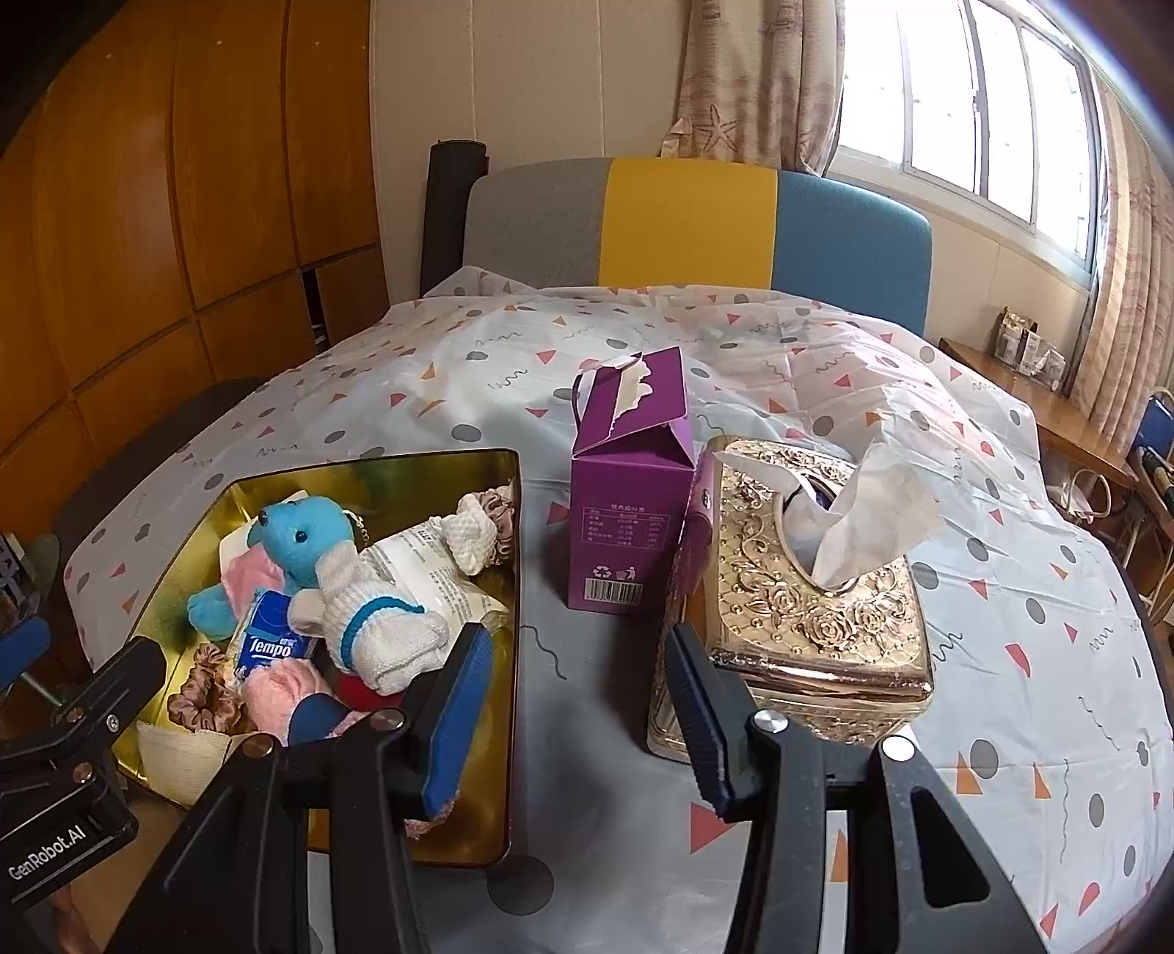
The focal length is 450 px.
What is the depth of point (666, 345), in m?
0.696
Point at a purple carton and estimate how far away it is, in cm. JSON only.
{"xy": [632, 505], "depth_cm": 22.2}
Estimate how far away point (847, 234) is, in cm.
69.0
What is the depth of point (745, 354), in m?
0.654
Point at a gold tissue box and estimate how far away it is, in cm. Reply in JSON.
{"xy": [812, 594], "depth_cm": 16.2}
